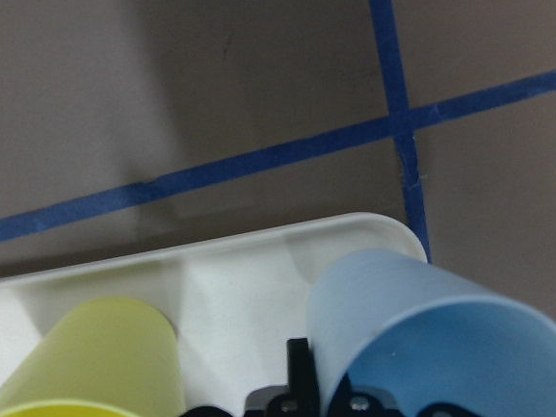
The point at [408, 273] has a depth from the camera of 0.158 m.
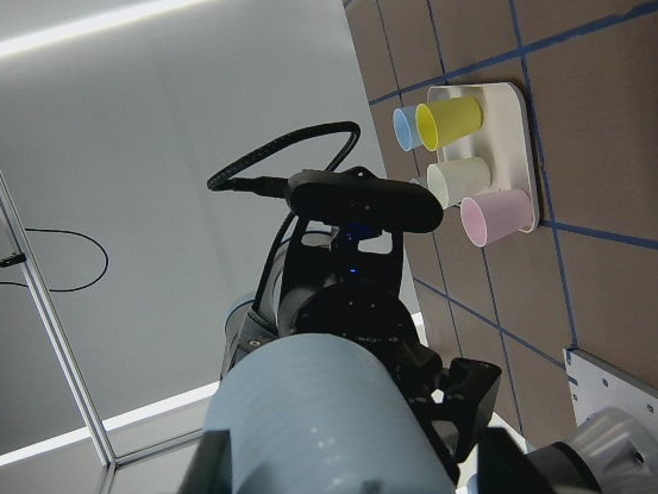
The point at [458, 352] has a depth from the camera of 1.339 m.
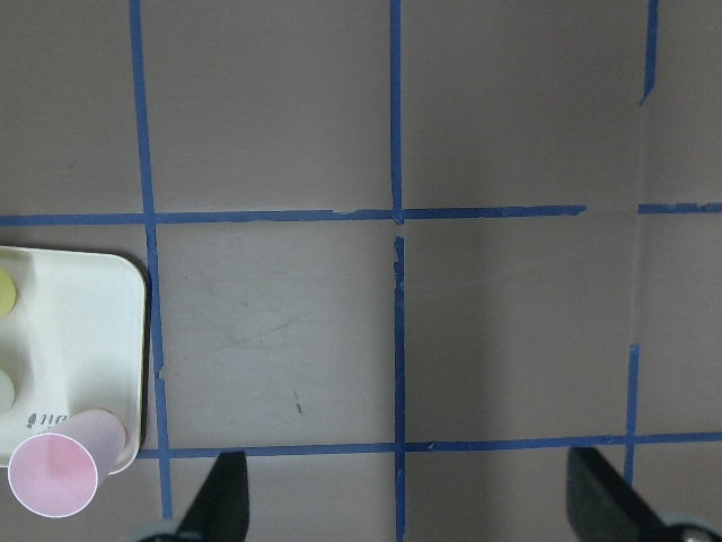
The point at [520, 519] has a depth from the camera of 0.553 m.
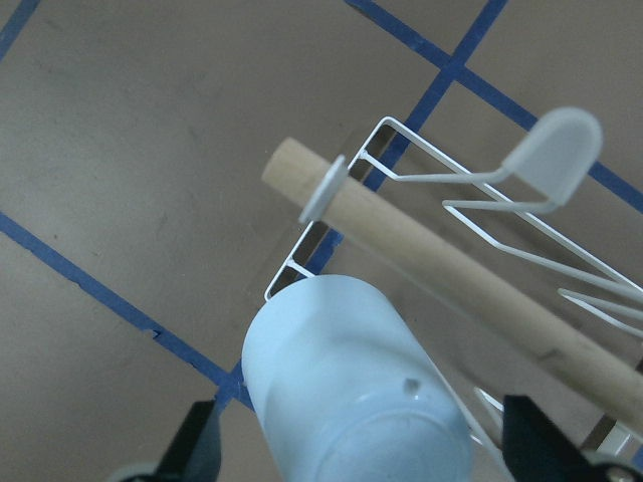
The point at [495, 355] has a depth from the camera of 0.289 m.
